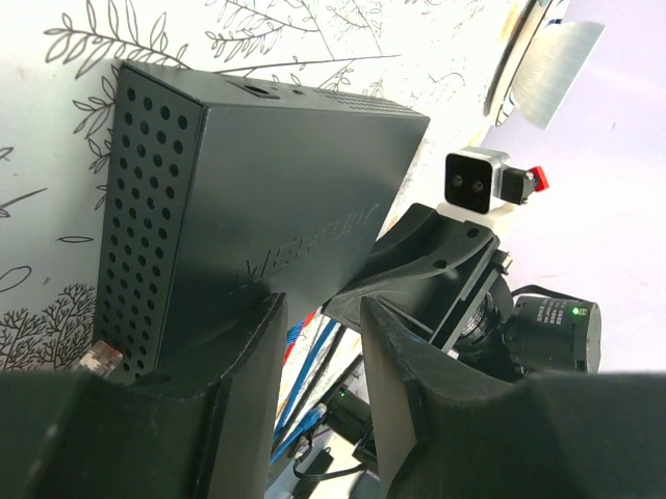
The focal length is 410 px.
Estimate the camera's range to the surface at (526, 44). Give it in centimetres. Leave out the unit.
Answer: 40.5
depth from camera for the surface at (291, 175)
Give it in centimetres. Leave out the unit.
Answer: 11.3
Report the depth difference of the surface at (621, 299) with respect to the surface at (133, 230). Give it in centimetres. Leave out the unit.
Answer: 53.6
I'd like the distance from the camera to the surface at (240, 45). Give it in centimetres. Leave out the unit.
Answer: 10.7
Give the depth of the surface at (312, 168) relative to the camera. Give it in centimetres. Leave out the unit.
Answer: 12.1
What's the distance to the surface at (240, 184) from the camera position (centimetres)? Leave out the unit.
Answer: 9.6
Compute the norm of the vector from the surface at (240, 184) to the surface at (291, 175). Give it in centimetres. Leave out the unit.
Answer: 2.1
